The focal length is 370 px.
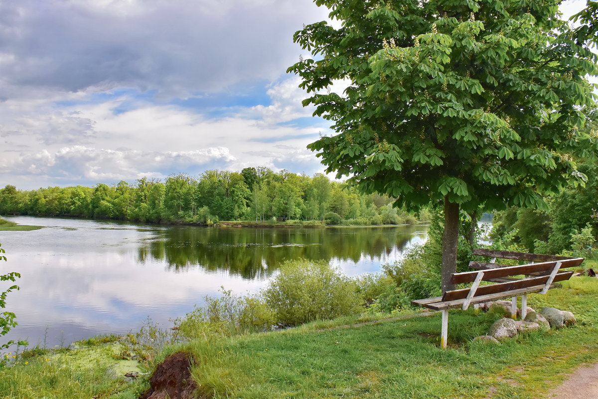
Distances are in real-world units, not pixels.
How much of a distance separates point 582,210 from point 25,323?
2590cm

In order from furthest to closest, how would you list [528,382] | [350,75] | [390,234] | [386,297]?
[390,234], [386,297], [350,75], [528,382]

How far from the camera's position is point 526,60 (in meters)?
6.22

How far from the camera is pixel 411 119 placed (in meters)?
6.24

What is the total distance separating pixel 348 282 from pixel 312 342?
922cm

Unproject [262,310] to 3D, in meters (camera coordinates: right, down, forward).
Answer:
(-1.26, 3.87, 12.99)

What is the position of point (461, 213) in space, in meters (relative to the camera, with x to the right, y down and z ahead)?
(4.28, 0.37, 9.87)

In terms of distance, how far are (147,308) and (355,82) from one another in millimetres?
14631

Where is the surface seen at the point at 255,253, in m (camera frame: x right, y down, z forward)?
(-3.84, 4.82, 33.34)

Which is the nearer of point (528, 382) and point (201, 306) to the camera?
point (528, 382)

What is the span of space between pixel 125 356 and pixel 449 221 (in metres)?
9.44

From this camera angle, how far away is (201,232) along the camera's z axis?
2240 inches

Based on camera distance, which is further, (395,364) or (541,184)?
(541,184)

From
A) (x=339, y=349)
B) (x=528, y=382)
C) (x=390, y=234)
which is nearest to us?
(x=528, y=382)

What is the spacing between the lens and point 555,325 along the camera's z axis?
6.07 meters

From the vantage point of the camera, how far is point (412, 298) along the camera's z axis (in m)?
12.1

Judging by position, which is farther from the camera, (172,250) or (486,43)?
(172,250)

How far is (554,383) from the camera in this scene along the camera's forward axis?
4105 mm

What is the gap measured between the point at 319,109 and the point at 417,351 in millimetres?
4516

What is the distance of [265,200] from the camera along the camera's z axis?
7562cm

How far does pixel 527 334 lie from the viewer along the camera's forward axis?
5621mm

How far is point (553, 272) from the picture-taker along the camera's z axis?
6.58 meters

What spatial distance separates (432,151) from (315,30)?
3816 mm
